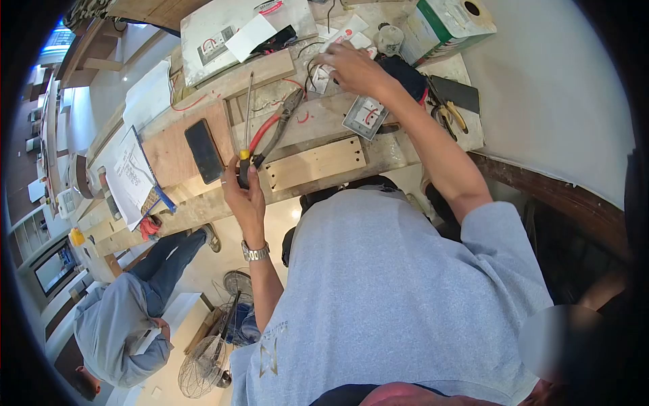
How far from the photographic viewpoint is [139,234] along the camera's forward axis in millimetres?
712

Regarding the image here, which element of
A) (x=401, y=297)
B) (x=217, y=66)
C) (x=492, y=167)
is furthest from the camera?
(x=492, y=167)

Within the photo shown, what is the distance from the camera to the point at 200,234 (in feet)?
5.10

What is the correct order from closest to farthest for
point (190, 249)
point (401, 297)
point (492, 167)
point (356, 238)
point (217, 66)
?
point (401, 297), point (356, 238), point (217, 66), point (492, 167), point (190, 249)

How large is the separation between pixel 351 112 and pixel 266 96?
0.24m

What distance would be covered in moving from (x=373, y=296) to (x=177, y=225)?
0.75 metres

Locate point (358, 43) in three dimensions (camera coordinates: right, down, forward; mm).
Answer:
(82, -398, 410)

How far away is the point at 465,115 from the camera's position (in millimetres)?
466

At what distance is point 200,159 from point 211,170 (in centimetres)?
4.9

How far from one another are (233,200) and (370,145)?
1.164 feet

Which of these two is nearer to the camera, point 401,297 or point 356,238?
point 401,297

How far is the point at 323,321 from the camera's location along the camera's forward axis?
205 mm

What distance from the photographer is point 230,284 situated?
1.87 m

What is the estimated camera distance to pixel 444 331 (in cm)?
14.4

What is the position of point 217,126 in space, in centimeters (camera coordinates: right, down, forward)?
(-27.0, -18.7, 44.7)

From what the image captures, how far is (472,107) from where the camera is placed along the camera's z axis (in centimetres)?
42.0

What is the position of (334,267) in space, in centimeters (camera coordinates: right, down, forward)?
(1.2, 8.7, 26.6)

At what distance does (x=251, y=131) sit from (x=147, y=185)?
1.429 feet

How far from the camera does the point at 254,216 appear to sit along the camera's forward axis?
1.312 ft

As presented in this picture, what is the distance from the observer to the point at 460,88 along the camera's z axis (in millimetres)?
415

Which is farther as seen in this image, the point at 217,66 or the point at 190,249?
the point at 190,249

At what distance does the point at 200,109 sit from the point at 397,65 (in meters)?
0.53
